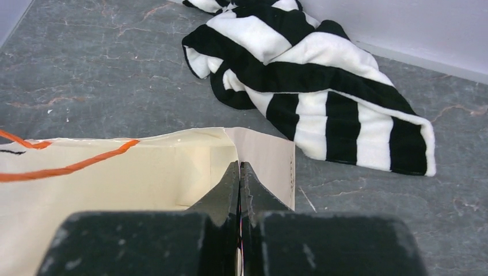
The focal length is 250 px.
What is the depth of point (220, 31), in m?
0.411
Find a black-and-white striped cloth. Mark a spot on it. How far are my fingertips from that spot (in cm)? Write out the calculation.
Where the fingertips would meet: at (240, 166), depth ≈ 15.0 cm
Black-and-white striped cloth: at (282, 60), depth ≈ 42.9 cm
Ahead = object depth − fingertip depth = 42.9 − 15.0 = 27.9 cm
Right of the fingertips ≈ 7.0 cm
Down from the fingertips ≈ -15.2 cm
Total distance = √(ahead² + right² + down²) = √(27.9² + 7.0² + (-15.2)²) = 32.5 cm
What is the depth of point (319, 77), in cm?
44.0
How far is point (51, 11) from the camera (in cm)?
56.6
